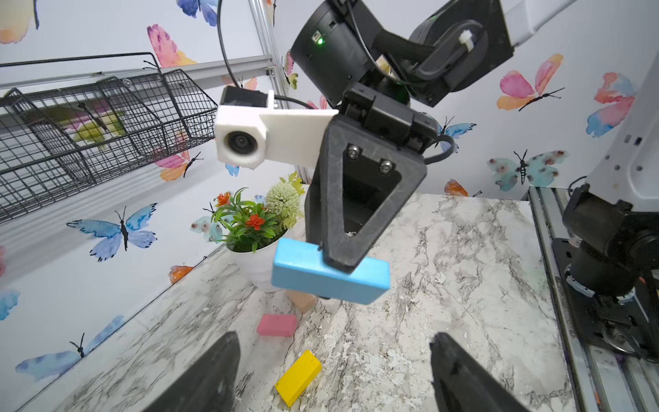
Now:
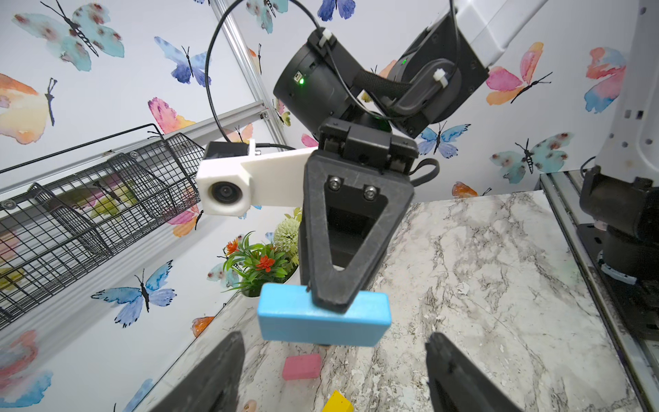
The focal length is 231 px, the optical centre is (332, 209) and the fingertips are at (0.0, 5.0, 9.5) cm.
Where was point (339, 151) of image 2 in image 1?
[360, 119]
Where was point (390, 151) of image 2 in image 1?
[411, 128]
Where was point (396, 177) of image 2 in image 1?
[412, 155]
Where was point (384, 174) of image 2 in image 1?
[401, 150]
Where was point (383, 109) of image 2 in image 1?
[402, 75]
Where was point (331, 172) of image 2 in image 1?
[351, 140]
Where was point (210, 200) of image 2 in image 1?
[224, 147]
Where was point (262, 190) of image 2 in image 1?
[276, 146]
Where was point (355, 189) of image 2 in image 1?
[372, 161]
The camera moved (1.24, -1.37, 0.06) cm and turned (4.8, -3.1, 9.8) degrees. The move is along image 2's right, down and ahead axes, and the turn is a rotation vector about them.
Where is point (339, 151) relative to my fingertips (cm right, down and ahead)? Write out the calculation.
Same point in image 1: (360, 119)
Lens distortion: small, but non-square pixels can throw off triangulation
Depth ≈ 14.0 cm
Right of the camera ≈ 0.4 cm
Down from the camera ≈ -3.3 cm
Offset = (right, down, depth) − fingertips = (0.4, -3.3, 14.0) − (0.0, 5.0, 9.5) = (0.4, -8.3, 4.5) cm
Is that point where the fingertips would close? no
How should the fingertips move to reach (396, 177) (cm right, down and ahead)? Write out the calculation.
Same point in image 1: (412, 155)
Lens distortion: small, but non-square pixels can throw off triangulation
Depth ≈ 13.2 cm
Right of the camera = (x − centre x) × depth / focal length = (396 − 332) × 13.2 / 231 = 3.7 cm
Down from the camera = (y − centre y) × depth / focal length = (177 − 209) × 13.2 / 231 = -1.8 cm
Offset = (right, down, depth) − fingertips = (3.7, -1.8, 13.2) − (0.0, 5.0, 9.5) = (3.7, -6.8, 3.7) cm
Is that point where the fingertips would close? no
